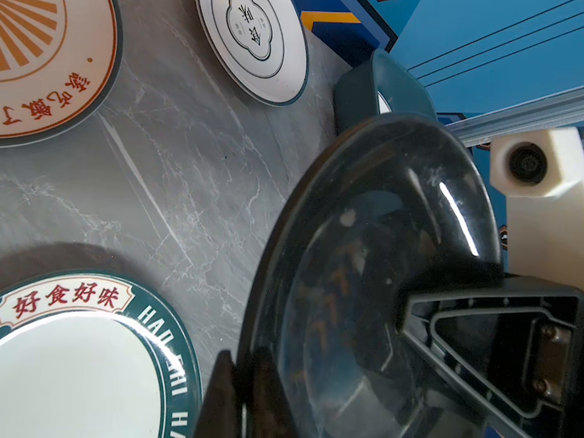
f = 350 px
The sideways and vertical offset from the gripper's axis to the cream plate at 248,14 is 0.1 in right and 2.2 in up.
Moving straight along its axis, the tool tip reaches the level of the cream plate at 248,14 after 14.5 in.
